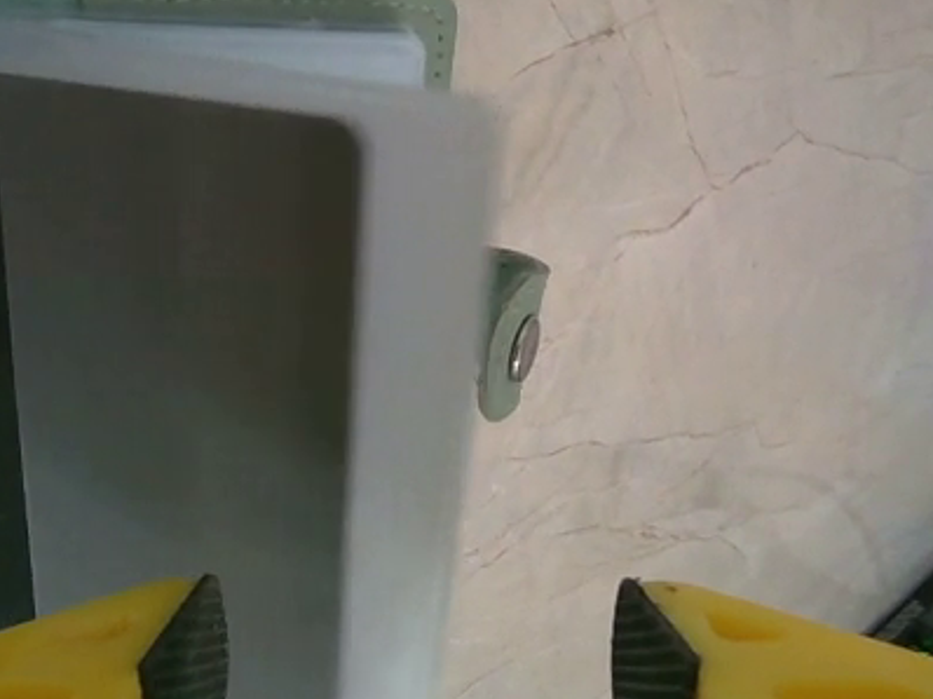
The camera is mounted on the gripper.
As far as I can tell, the grey credit card seen at (181,336) is 10.1 centimeters from the camera.
The lateral offset of the grey credit card seen at (181,336) from the gripper fingertips is 2.6 centimeters left.
